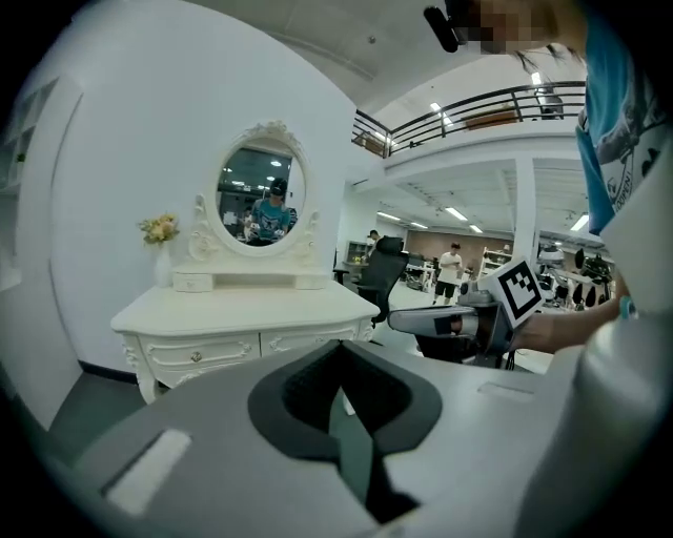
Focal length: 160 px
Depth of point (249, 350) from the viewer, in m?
0.438m.

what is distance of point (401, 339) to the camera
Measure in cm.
172.1cm.

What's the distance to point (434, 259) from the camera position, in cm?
470.7cm.

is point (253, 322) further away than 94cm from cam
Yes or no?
No.

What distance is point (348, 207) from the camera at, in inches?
154.5in.

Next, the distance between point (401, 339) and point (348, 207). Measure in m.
3.295m.

